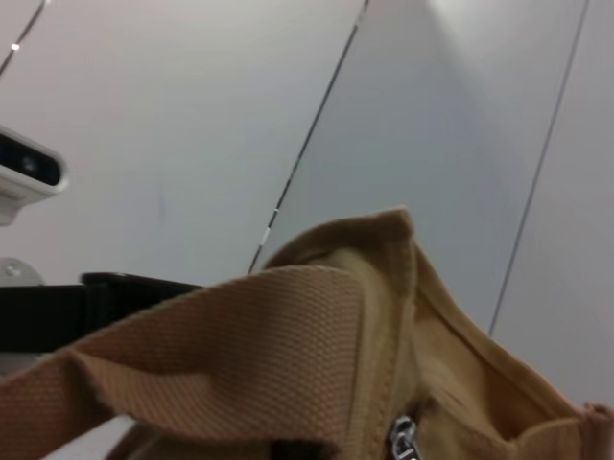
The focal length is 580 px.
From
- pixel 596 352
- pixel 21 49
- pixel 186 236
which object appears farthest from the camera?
pixel 186 236

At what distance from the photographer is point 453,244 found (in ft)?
2.09

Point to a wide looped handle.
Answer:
(221, 327)

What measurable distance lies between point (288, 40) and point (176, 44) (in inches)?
7.50

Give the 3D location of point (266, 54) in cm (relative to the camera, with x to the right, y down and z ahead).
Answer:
(-6.8, -25.7, 84.3)

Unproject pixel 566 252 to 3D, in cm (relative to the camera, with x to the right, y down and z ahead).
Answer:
(23.8, 2.0, 55.1)

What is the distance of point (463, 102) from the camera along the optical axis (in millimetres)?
737

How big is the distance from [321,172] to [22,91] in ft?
1.30

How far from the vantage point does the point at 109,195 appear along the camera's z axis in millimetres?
706

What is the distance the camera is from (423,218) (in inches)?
26.93

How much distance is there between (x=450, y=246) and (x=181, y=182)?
357mm

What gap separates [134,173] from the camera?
72.3 cm

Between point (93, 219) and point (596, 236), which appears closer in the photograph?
point (596, 236)

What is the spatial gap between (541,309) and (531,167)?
165mm

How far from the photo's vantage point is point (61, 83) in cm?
66.0

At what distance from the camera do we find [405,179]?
735 millimetres

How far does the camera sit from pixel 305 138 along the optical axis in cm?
89.6

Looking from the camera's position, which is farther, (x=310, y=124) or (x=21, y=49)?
(x=310, y=124)
